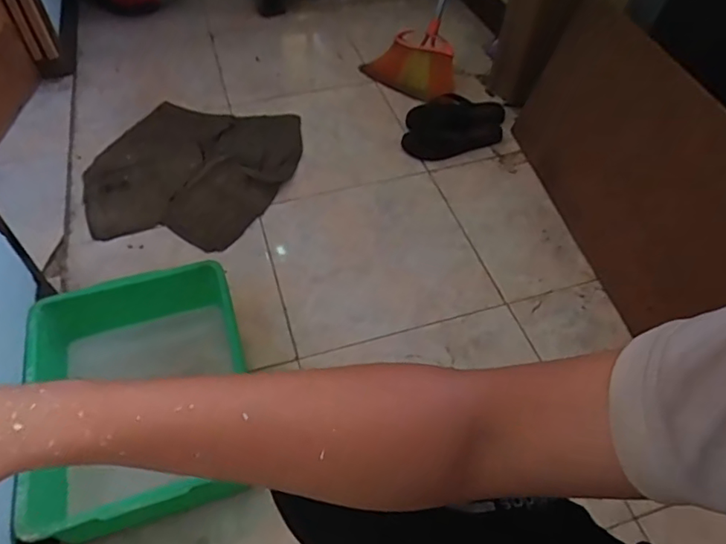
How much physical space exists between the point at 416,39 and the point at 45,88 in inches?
40.17

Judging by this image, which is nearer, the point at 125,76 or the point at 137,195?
the point at 137,195

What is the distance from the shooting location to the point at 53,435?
0.880 ft

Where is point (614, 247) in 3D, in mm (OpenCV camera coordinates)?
(491, -49, 1079)

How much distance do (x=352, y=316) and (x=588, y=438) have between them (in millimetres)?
746

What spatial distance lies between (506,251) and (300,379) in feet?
2.999

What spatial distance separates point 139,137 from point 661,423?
1.379 meters

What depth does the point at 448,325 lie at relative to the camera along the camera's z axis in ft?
3.315

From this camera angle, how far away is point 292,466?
1.013 ft

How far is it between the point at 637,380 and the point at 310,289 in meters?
0.817

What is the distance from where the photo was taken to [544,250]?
3.751ft

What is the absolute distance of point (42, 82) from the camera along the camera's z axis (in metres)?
1.520

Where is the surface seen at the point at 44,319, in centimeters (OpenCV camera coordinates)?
(-51.8, 7.8, 90.0)

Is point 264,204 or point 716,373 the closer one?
point 716,373

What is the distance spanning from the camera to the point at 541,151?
4.161 feet

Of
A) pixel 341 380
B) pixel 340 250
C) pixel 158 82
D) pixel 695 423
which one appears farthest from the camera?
pixel 158 82

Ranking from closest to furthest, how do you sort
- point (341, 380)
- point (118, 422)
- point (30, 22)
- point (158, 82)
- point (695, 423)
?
1. point (695, 423)
2. point (118, 422)
3. point (341, 380)
4. point (30, 22)
5. point (158, 82)

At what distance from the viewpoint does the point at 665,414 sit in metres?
0.254

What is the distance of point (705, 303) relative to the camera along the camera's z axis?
0.997m

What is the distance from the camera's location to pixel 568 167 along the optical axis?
3.875ft

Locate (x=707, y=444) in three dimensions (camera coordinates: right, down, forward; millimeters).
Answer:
(150, 75, 240)

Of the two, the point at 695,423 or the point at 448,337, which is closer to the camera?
the point at 695,423

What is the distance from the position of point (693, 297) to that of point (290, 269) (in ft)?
2.459
